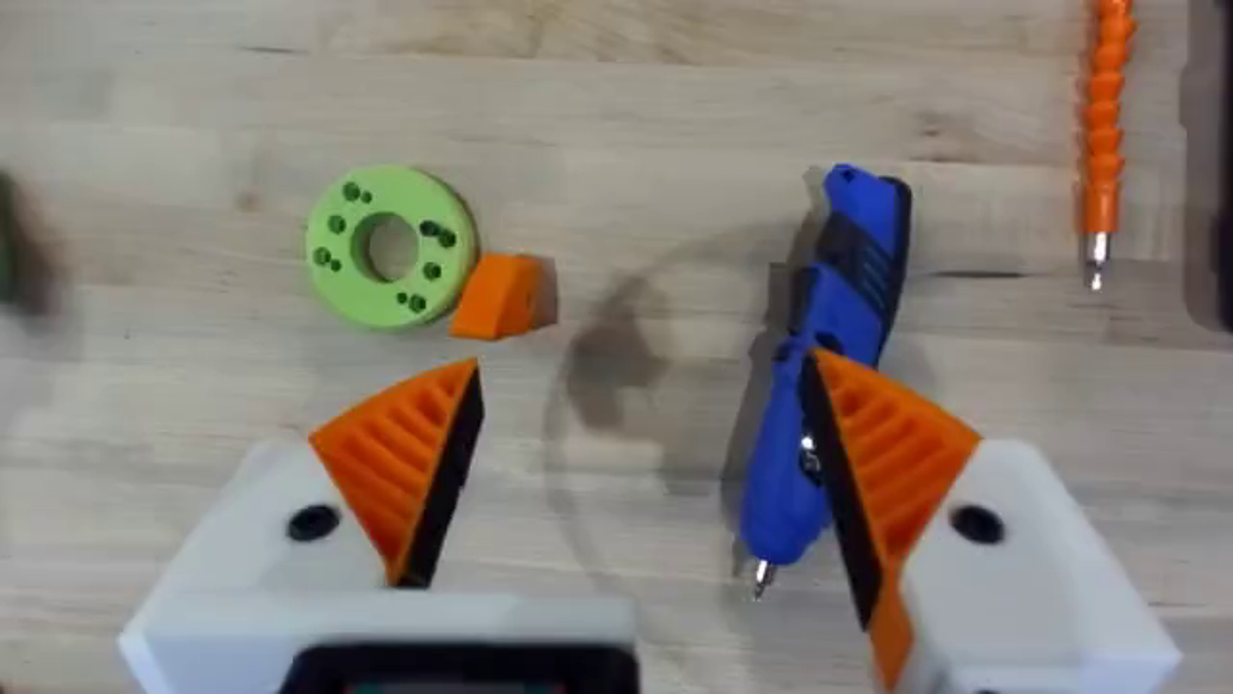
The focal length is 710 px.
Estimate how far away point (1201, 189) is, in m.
0.367
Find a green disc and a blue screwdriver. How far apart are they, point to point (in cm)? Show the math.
Green disc: pixel (378, 191), depth ≈ 37.3 cm
Blue screwdriver: pixel (850, 286), depth ≈ 34.4 cm
Gap in the image plane ≈ 24.6 cm
Depth gap = 37.3 - 34.4 = 2.9 cm
Total distance = √(gap in the image plane² + depth gap²) = √(24.6² + 2.9²) = 24.8 cm
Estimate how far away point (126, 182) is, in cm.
40.1
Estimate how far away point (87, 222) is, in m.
0.404
